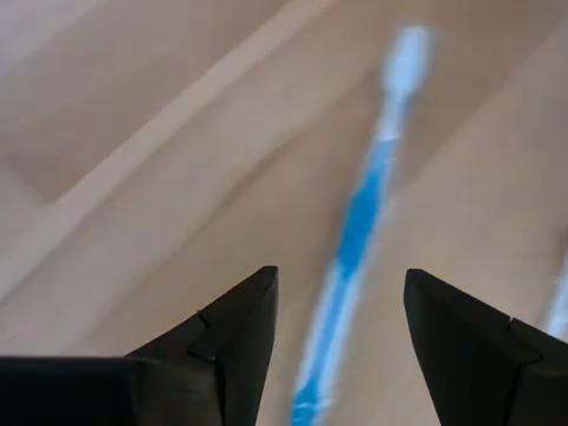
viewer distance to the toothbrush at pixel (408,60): 7.0 inches
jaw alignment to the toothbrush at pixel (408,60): right by 1.5 inches / up by 2.5 inches
